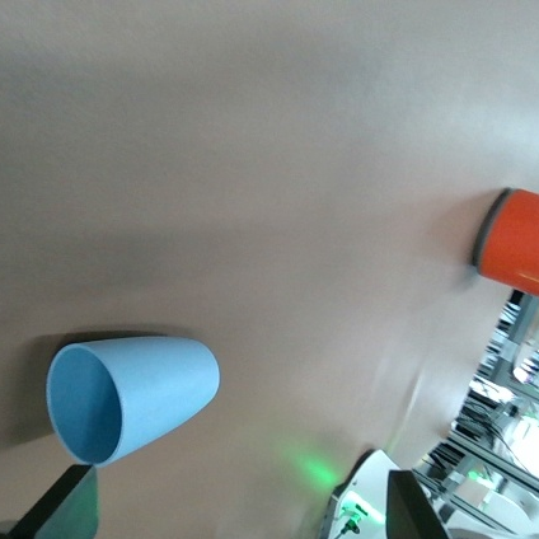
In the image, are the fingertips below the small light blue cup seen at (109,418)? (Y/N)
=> Y
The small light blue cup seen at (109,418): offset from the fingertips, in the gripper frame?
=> left by 10.9 centimetres; down by 3.3 centimetres; forward by 19.0 centimetres
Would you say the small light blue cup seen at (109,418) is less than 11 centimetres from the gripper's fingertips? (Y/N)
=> N
